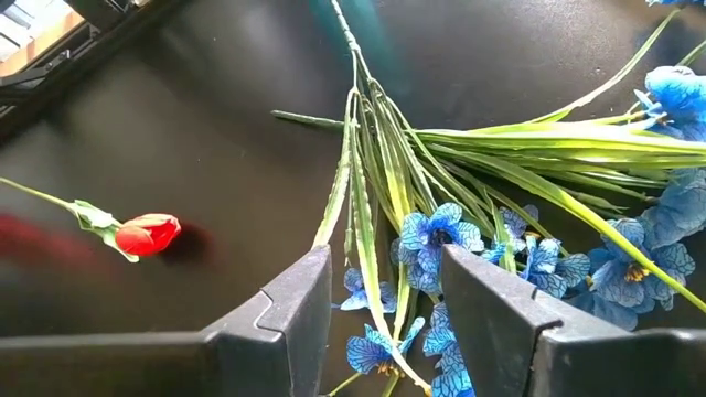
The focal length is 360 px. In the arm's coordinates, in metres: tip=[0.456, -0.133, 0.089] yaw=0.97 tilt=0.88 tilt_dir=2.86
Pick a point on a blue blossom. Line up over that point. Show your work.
Blue blossom: pixel (555, 274)
Going straight down, the gripper lands at: (444, 306)
Gap right in the picture: about 0.053 m
Gap up in the picture: about 0.008 m
Picture right, in the arm's axes = (cos(yaw), sin(yaw)) = (cos(0.97), sin(0.97)) = (0.565, 0.825)
Picture up, in the arm's axes = (-sin(yaw), cos(yaw)) = (-0.825, 0.565)
Move = gap right * picture right + gap up * picture up = 0.053 * (0.565, 0.825) + 0.008 * (-0.825, 0.565) = (0.023, 0.048) m
New position = tip + move = (0.456, -0.133) + (0.023, 0.048) = (0.479, -0.085) m
Distance to move = sqrt(0.023^2 + 0.048^2) = 0.053 m
Lined up before moving (within 0.02 m)? 0.053 >= 0.02, so no
